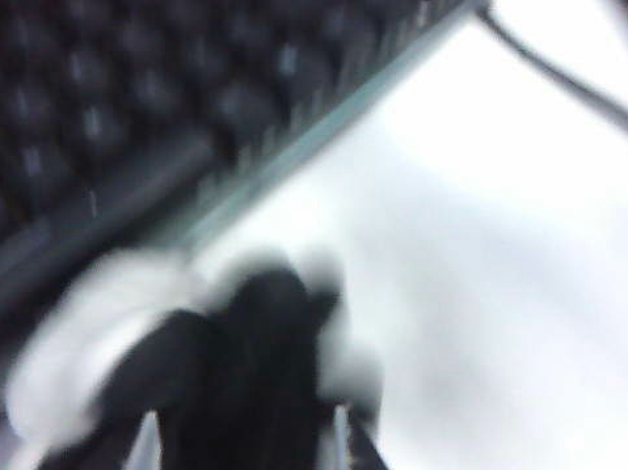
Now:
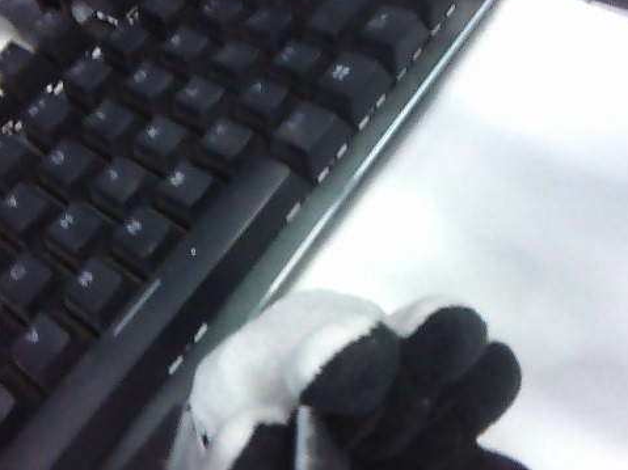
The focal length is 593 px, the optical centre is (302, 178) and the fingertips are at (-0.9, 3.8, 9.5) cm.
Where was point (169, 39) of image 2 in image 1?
out of view
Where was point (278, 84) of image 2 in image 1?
[222, 48]
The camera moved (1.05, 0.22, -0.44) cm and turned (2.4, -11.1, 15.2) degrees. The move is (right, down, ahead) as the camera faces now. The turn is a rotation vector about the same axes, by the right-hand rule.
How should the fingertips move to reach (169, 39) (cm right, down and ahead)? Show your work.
In image 1: out of view, so can't triangulate
Depth by eye ≈ 20.8 cm
Right of the camera = (x - centre x) * depth / focal length = (169 - 302) * 20.8 / 593 = -4.7 cm
Down from the camera = (y - centre y) * depth / focal length = (39 - 178) * 20.8 / 593 = -4.9 cm
Offset = (right, down, depth) - fingertips = (-4.7, -4.9, 20.8) - (-0.9, 3.8, 9.5) = (-3.8, -8.7, 11.3) cm
Between the fingers? no
